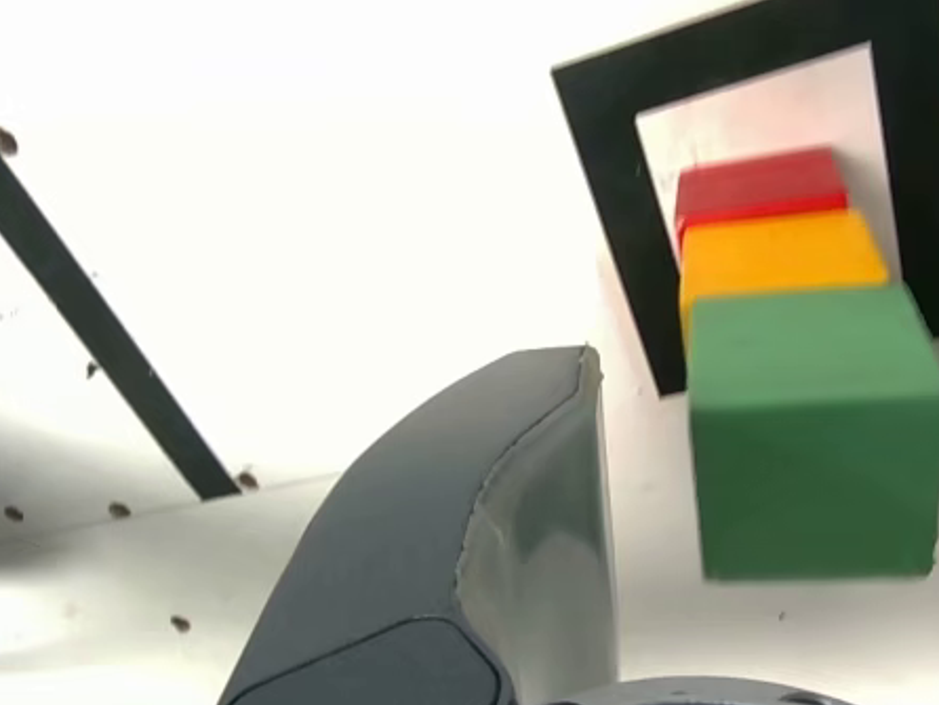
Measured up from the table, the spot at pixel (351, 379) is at 0mm.
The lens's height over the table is 228mm.
